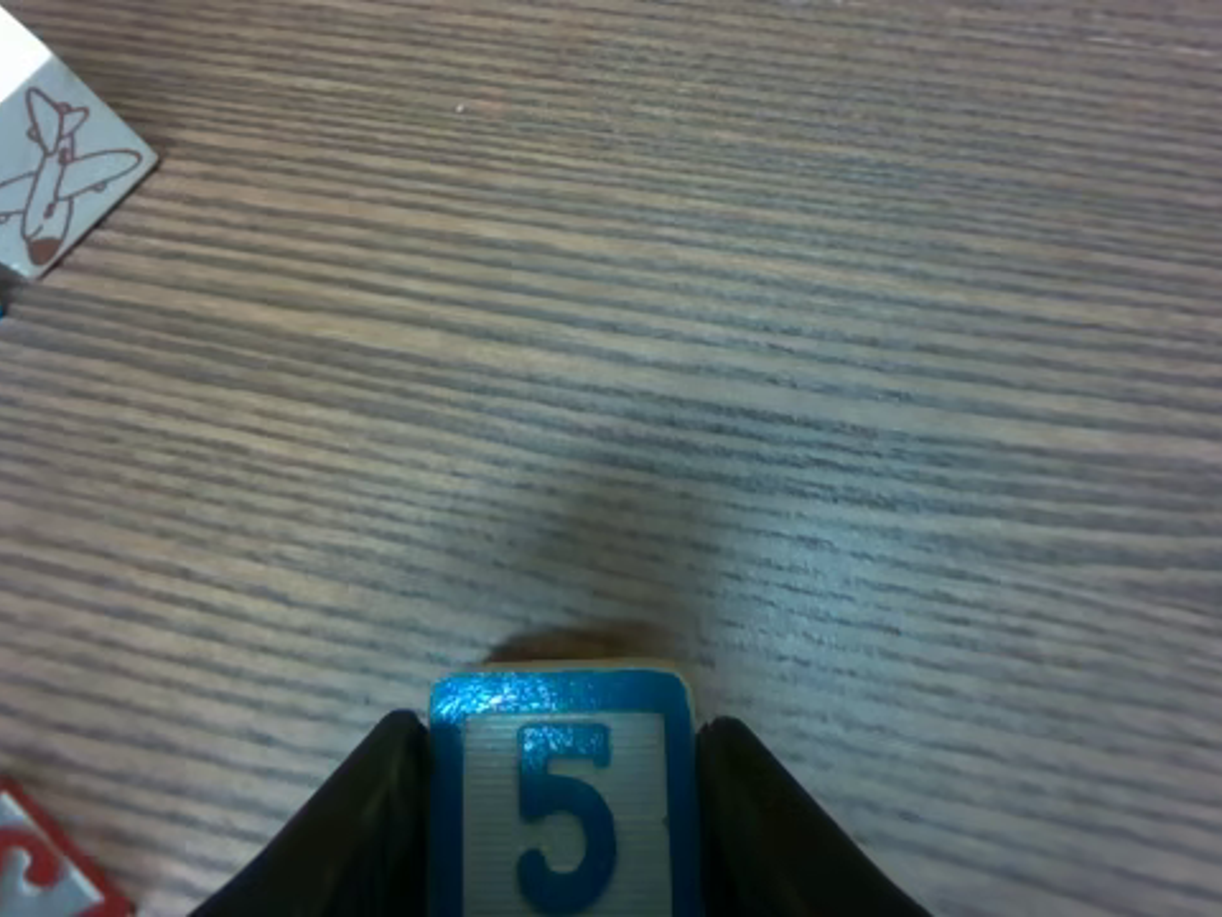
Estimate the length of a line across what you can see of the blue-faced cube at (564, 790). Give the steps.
Real span ≈ 2.6 cm
Edges: (434, 790), (693, 790)
Apparent span = 693 - 434 = 259 px
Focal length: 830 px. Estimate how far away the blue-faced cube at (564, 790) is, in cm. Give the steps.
Distance from the camera = focal length · real span / apparent span = 830 · 2.6 / 259 = 8.3 cm
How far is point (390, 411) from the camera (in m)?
0.134
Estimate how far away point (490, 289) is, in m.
0.137
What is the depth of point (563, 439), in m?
0.131
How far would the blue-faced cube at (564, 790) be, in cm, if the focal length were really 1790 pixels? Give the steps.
Distance from the camera = focal length · real span / apparent span = 1790 · 2.6 / 259 = 18.0 cm
